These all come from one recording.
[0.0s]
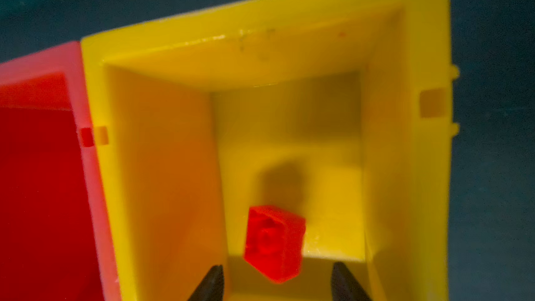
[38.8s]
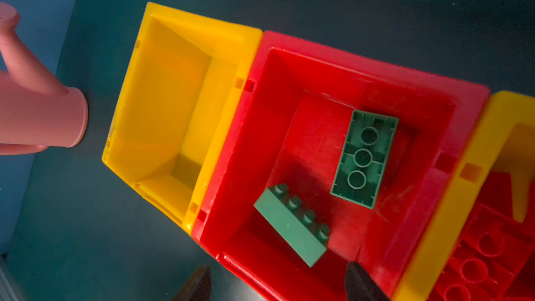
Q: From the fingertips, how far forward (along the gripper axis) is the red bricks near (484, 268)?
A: 14 millimeters.
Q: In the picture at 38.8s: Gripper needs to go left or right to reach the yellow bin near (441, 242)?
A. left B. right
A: B
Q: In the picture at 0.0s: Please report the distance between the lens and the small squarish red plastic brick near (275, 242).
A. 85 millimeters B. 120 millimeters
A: B
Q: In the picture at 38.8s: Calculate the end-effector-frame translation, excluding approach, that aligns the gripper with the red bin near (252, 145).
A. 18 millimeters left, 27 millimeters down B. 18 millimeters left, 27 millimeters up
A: B
